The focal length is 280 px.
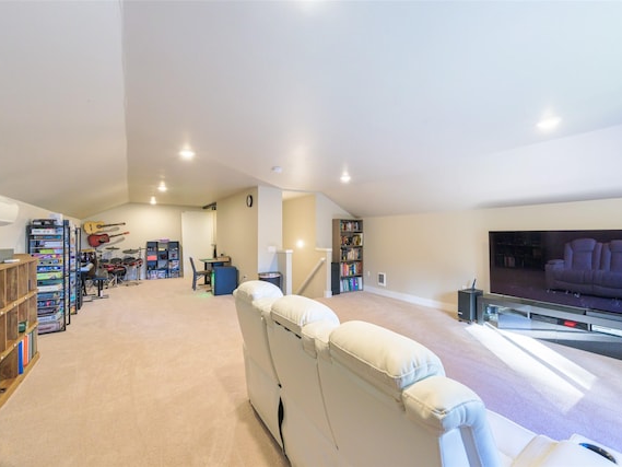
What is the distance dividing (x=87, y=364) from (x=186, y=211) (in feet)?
22.2

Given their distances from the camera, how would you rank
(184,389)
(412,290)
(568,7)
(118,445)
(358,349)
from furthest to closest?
(412,290) > (184,389) > (118,445) > (568,7) > (358,349)

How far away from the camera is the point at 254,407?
2148 mm

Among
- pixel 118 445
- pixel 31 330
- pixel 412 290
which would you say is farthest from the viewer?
pixel 412 290

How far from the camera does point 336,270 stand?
595 centimetres

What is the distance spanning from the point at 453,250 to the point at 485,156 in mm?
2109

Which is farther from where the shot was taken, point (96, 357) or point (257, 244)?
point (257, 244)

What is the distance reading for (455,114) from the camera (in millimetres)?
2173

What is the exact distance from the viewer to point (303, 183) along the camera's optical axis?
16.7 ft

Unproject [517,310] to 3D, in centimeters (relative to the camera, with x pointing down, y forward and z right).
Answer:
(105, 377, 285)

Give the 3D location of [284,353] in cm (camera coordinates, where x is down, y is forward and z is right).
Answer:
(62, 147, -13)

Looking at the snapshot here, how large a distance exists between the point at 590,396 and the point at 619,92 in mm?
2330

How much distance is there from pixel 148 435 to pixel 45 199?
3.96m

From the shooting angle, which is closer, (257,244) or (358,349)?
(358,349)

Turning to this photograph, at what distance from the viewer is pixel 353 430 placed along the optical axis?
1.02 metres

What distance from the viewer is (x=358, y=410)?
953 millimetres

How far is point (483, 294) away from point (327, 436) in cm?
385

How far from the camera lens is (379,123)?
2433mm

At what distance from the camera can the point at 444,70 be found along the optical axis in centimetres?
168

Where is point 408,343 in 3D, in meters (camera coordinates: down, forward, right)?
(0.34, 0.85, 0.30)

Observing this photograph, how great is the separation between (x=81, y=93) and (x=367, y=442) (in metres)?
2.49

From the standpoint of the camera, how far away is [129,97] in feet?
7.06
